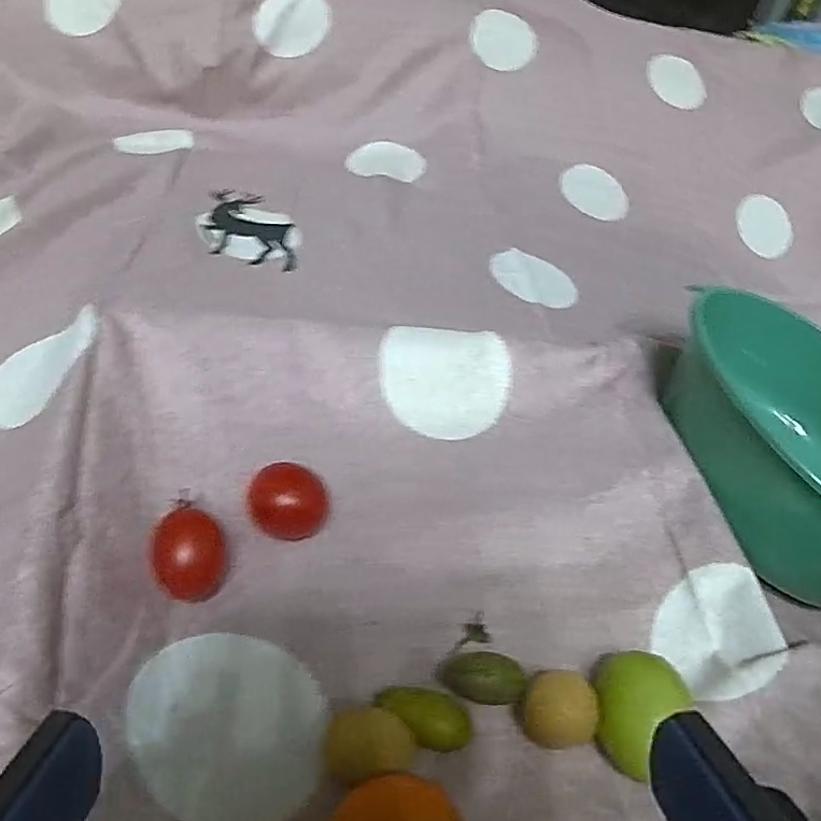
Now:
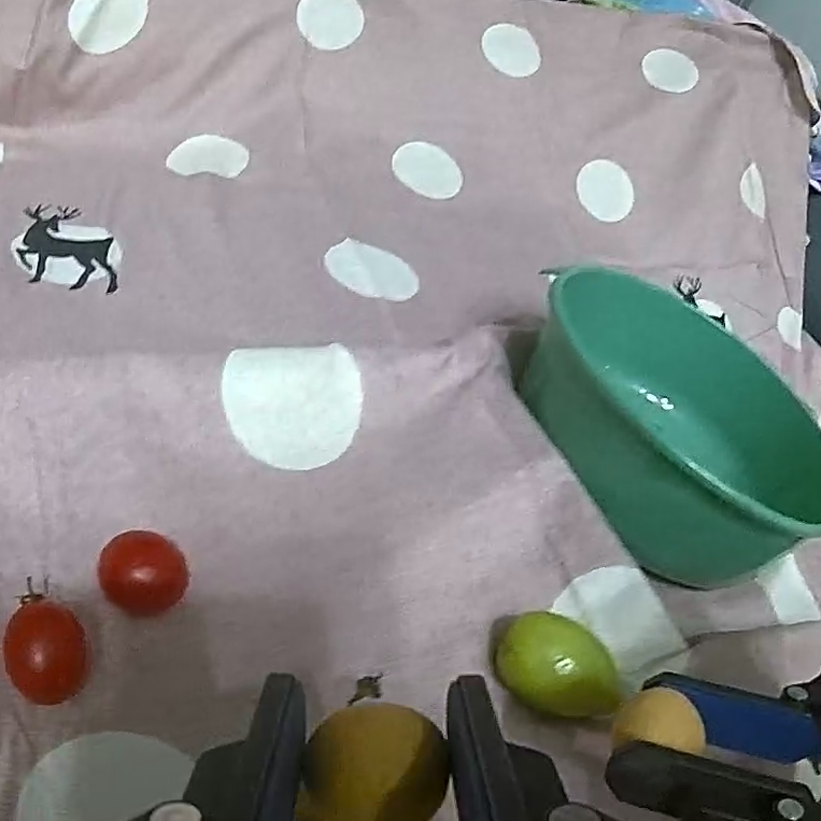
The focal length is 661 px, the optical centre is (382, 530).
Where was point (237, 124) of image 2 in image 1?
[414, 134]
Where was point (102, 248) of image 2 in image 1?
[282, 232]
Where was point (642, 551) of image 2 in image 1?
[759, 559]
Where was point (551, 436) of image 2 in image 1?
[683, 440]
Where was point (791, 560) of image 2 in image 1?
out of view
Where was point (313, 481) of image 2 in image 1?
[454, 450]
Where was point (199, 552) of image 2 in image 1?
[341, 494]
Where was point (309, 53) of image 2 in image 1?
[483, 72]
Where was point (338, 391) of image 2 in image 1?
[487, 374]
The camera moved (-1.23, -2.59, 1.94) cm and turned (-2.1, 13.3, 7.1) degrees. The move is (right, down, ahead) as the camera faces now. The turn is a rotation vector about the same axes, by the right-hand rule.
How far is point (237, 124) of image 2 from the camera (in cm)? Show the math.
In image 1: (414, 134)
Lens distortion: too large to triangulate
Depth ~ 47.1 cm
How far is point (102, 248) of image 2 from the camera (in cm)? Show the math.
In image 1: (282, 232)
Lens distortion: too large to triangulate
Depth ~ 34.1 cm
